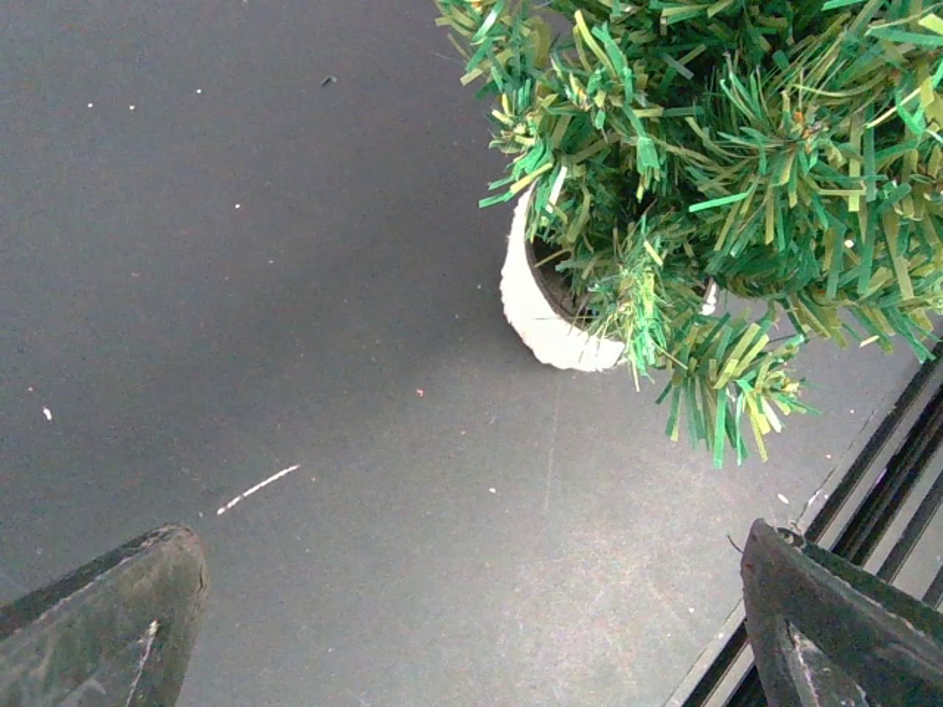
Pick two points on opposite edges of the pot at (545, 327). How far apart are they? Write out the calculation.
Real size ≈ 8.4 cm
Opposite edges: (509, 236), (589, 372)
Size in pixels = √((589 − 509)² + (372 − 236)²) = 158 px
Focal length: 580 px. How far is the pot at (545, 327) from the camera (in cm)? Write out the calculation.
Distance = focal length × real size / size in pixels = 580 × 8.4 / 158 = 30.8 cm
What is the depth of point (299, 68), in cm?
33.8
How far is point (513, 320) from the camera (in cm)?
31.5
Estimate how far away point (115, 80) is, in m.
0.314
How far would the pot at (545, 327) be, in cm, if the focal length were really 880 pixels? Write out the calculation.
Distance = focal length × real size / size in pixels = 880 × 8.4 / 158 = 46.8 cm
